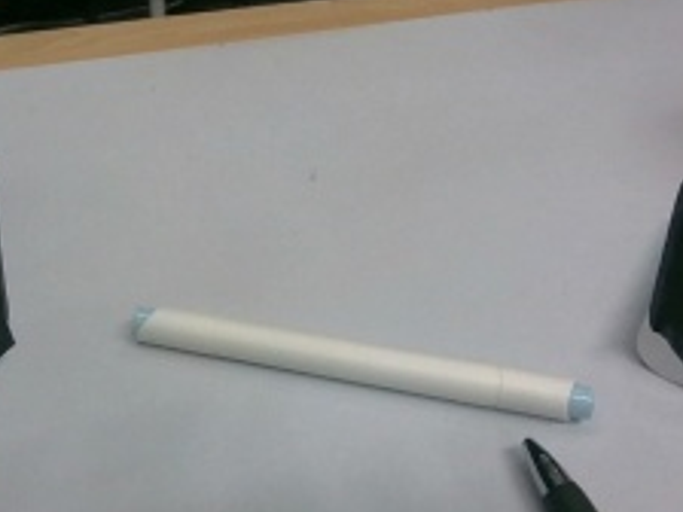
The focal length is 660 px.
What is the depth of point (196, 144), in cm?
32.8
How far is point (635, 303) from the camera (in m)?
0.248
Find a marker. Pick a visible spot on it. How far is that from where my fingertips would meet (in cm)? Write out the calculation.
Where the fingertips would meet: pixel (321, 218), depth ≈ 11.4 cm
Marker: pixel (483, 385), depth ≈ 20.5 cm
Ahead = object depth - fingertip depth = 20.5 - 11.4 = 9.1 cm
Right of the fingertips ≈ 5.8 cm
Down from the fingertips ≈ 5.8 cm
Straight-line distance = √(ahead² + right² + down²) = √(9.1² + 5.8² + 5.8²) = 12.3 cm
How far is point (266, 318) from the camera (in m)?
0.238
